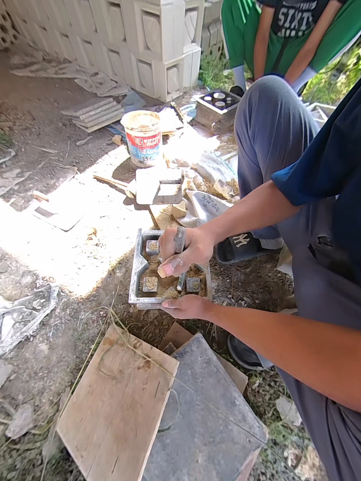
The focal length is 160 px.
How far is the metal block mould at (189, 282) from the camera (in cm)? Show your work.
Edges: (131, 270), (210, 270)
Physical span ≈ 24.3 cm
Span in pixels = 210 - 131 = 79 px
Distance from the camera = focal length · physical span / span in pixels = 160 · 24.3 / 79 = 49.2 cm
